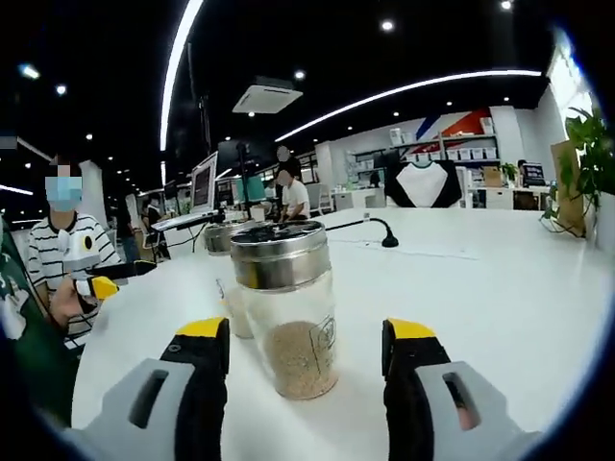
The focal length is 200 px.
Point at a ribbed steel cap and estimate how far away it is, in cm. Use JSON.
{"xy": [274, 256], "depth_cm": 8.6}
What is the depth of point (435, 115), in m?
3.75
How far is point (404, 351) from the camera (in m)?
0.07
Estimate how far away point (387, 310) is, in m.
0.20
